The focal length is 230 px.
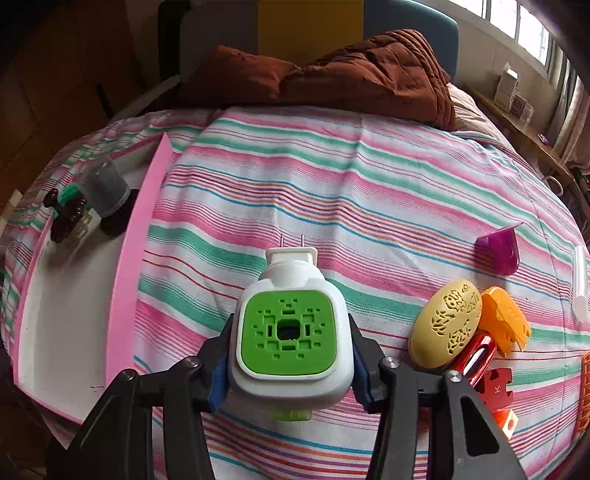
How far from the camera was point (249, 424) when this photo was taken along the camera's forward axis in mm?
100

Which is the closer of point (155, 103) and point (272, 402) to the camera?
point (272, 402)

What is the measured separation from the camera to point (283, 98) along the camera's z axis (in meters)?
0.274

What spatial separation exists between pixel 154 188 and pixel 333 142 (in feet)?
0.657

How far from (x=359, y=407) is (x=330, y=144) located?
9.95 inches

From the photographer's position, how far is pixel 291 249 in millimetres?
115

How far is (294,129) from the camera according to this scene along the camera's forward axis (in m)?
0.250

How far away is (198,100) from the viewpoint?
0.302 m

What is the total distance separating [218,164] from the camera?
21.3 centimetres

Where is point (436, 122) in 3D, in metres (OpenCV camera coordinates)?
(0.254, -0.234, 0.280)

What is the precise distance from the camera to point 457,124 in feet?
0.982

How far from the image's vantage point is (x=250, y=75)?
252mm

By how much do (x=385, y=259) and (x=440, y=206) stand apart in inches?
4.00

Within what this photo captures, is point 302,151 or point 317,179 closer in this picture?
point 317,179

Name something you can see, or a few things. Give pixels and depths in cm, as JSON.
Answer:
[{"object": "bedspread", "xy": [332, 192], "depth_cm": 19.2}, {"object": "yellow egg", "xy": [446, 323], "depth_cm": 10.7}, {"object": "plug-in", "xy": [289, 332], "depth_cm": 8.6}]

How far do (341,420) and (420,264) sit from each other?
126 millimetres

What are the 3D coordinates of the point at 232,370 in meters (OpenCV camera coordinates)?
(-0.022, 0.043, 0.077)

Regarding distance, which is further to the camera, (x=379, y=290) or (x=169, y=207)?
(x=169, y=207)
